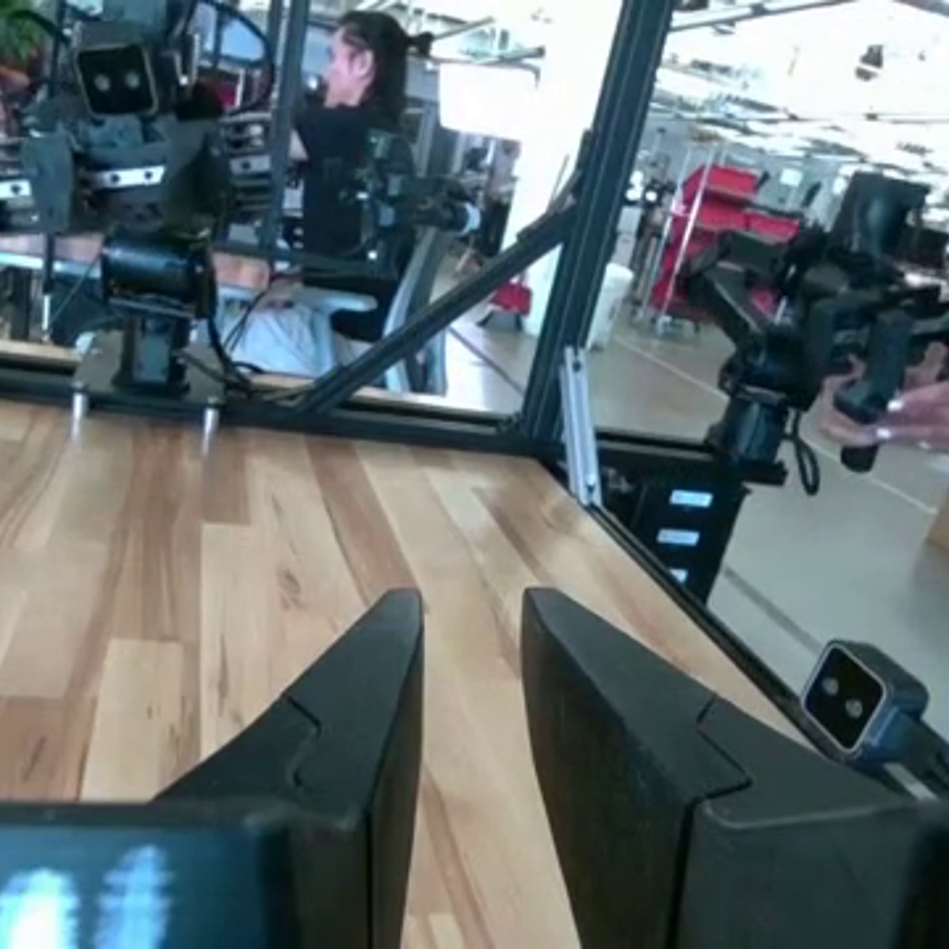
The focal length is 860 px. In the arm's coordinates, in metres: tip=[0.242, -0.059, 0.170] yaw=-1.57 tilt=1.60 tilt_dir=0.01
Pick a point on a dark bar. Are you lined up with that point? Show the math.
Dark bar: at (270, 858)
Spot straight below the gripper: below the picture
Gap right in the picture ~ -0.020 m
Gap up in the picture ~ -0.070 m (as if seen from straight overhead; perspective puts the point's pixel above the landing spot)
Picture right, in the arm's axes = (cos(yaw), sin(yaw)) = (cos(-1.57), sin(-1.57)) = (0.001, -1.000)
Picture up, in the arm's axes = (-sin(yaw), cos(yaw)) = (1.000, 0.001)
Move = gap right * picture right + gap up * picture up = -0.020 * (0.001, -1.000) + (-0.070) * (1.000, 0.001) = (-0.070, 0.020) m
Target = tip + move = (0.242, -0.059) + (-0.070, 0.020) = (0.172, -0.039) m
Length of the move = sqrt((-0.070)**2 + 0.020**2) = 0.073 m
Lined up (within 0.02 m)? 0.073 >= 0.02, so no
